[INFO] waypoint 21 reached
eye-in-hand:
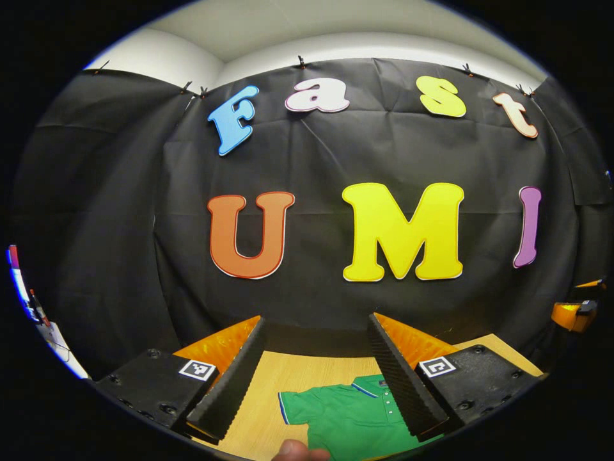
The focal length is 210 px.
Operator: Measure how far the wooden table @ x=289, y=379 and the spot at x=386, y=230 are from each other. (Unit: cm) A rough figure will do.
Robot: 57 cm.
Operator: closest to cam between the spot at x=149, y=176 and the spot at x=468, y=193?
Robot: The spot at x=468, y=193.
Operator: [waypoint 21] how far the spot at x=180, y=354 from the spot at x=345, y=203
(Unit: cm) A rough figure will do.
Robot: 53 cm.
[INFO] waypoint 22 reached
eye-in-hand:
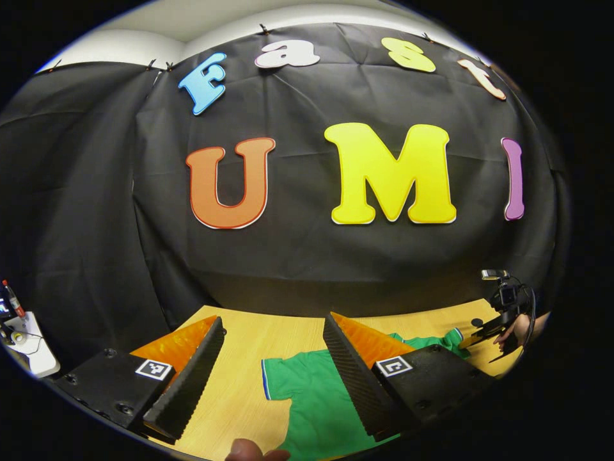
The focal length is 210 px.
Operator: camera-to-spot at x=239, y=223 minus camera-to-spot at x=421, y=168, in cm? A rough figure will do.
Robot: 12 cm.
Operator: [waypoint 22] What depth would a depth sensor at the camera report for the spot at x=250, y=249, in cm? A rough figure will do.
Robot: 57 cm.
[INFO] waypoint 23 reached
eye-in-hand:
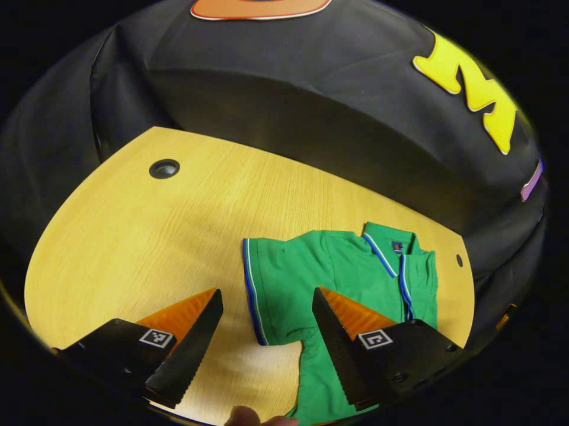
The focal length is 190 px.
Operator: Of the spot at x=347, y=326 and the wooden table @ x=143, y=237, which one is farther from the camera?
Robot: The wooden table @ x=143, y=237.
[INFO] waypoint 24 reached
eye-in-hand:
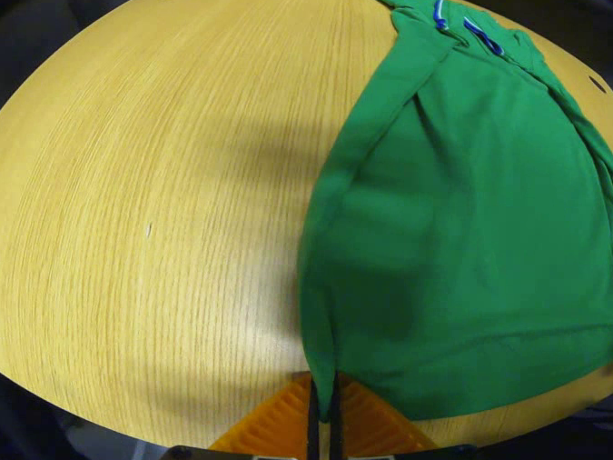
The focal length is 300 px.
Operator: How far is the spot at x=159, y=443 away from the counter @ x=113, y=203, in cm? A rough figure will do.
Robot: 16 cm.
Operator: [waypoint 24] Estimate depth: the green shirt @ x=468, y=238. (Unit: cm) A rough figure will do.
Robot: 14 cm.
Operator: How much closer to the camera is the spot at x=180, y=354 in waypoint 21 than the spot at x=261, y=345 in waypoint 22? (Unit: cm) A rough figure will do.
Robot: 38 cm.
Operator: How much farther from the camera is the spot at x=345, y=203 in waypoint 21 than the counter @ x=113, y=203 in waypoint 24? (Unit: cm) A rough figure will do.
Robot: 41 cm.
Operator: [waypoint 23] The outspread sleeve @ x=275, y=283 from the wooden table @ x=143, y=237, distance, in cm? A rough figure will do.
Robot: 18 cm.
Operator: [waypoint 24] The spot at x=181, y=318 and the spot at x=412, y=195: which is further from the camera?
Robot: The spot at x=412, y=195.
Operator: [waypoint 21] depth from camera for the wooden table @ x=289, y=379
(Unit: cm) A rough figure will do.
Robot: 45 cm.
